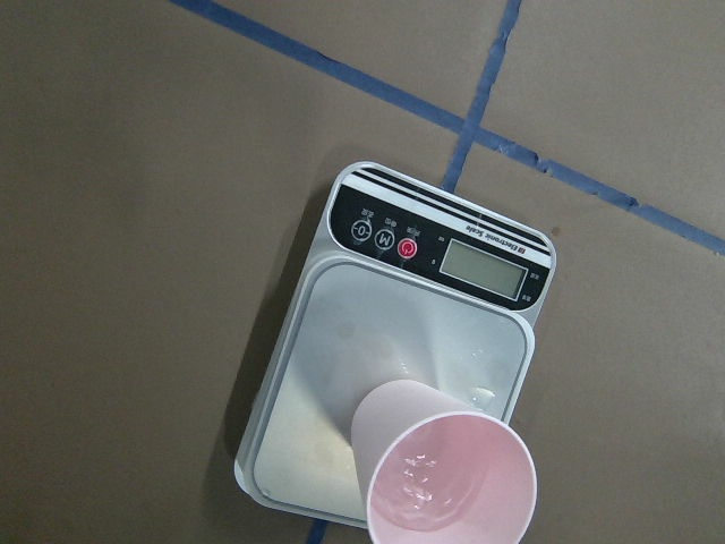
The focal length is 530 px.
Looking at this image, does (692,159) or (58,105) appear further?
(692,159)

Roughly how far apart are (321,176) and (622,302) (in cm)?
22.4

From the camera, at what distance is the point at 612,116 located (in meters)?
0.347

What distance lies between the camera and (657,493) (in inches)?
15.28

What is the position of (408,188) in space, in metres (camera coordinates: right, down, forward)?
(0.026, -0.050, 0.306)

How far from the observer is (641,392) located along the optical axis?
375 millimetres

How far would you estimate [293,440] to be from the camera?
0.293 m

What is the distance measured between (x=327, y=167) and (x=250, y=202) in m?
0.050

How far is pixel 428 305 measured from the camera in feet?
0.985

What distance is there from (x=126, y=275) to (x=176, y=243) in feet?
0.109

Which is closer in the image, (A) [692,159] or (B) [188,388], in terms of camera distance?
(B) [188,388]

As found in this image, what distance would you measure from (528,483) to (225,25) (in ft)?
0.929

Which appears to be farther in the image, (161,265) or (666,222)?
(666,222)

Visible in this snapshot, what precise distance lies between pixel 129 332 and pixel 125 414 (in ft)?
0.159

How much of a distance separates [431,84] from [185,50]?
144 mm

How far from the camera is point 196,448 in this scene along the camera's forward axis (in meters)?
0.318

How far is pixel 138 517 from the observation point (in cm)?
31.5

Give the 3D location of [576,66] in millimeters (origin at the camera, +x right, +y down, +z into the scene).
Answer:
(137, -134, 338)

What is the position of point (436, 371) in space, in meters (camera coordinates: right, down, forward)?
(0.043, 0.056, 0.305)

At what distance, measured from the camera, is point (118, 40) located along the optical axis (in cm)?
28.6

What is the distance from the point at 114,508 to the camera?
0.312 metres
